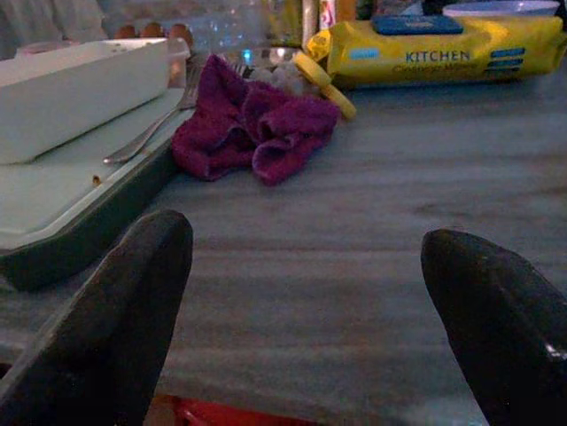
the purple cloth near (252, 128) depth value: 25.8 centimeters
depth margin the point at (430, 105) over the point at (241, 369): 20.8 centimeters
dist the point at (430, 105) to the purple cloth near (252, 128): 18.0 centimeters
